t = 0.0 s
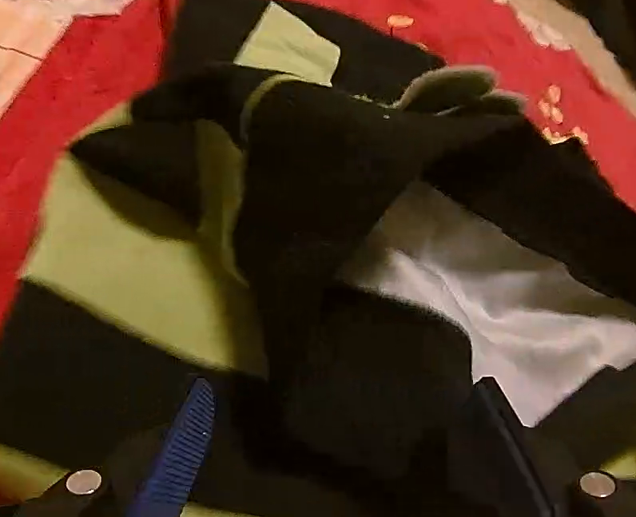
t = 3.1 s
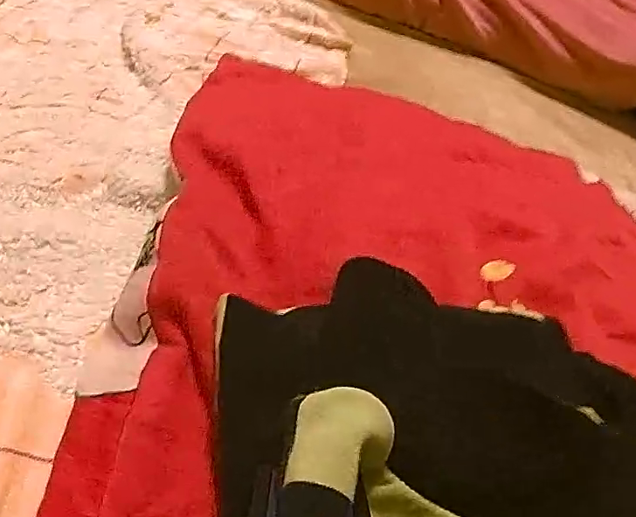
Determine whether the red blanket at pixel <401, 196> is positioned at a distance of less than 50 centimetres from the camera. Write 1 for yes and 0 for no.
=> 1
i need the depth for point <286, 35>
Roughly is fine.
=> 47 centimetres
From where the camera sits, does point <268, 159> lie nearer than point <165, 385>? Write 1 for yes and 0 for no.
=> 0
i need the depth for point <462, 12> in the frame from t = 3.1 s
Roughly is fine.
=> 57 centimetres
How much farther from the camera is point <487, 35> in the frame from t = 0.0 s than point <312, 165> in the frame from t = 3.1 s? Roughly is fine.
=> 9 centimetres
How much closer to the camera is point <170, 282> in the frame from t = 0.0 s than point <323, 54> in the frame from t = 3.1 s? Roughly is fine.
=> 32 centimetres
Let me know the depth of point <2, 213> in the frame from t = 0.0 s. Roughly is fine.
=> 14 centimetres
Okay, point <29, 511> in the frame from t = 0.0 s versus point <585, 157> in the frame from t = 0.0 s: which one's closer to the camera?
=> point <29, 511> in the frame from t = 0.0 s
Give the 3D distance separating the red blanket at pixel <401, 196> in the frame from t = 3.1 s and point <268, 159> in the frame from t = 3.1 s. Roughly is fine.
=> 8 centimetres
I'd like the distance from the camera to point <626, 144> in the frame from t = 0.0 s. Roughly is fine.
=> 45 centimetres
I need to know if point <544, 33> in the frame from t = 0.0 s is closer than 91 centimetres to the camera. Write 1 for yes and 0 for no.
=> 1
